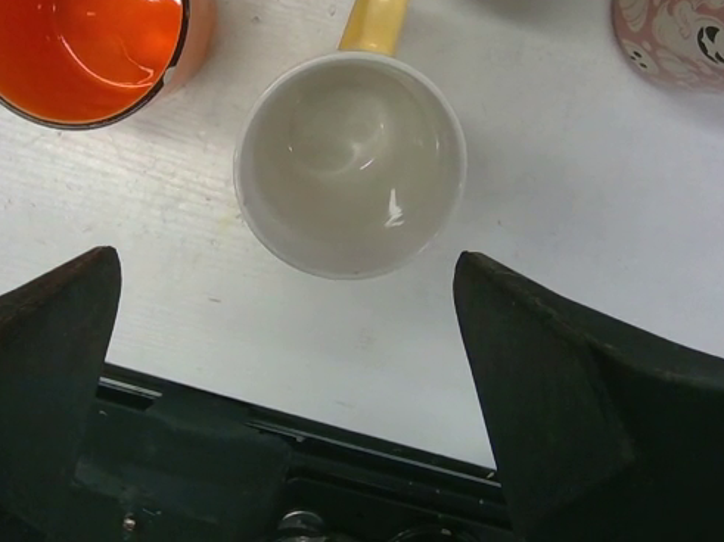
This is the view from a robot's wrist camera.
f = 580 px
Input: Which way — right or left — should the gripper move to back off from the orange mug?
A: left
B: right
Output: B
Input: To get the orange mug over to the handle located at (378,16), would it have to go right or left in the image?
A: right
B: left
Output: A
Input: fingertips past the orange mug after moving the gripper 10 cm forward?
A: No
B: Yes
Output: A
